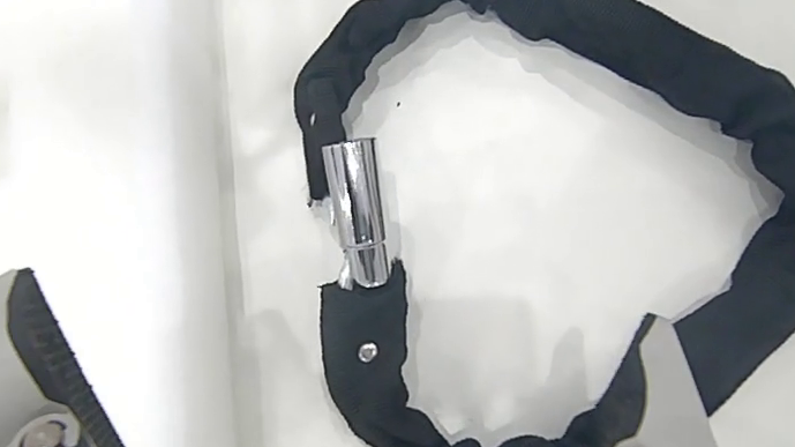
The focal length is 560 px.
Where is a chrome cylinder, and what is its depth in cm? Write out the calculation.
Position in the image: (359, 214)
Opposite edges: (347, 140), (372, 287)
Size in the image = sqrt((372 - 347)^2 + (287 - 140)^2) = 149 px
True size ≈ 5.0 cm
Depth = focal length * true size / size in the image = 560 * 5.0 / 149 = 18.8 cm
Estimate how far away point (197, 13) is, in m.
0.235
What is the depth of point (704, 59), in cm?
19.2
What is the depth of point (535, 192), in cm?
21.6
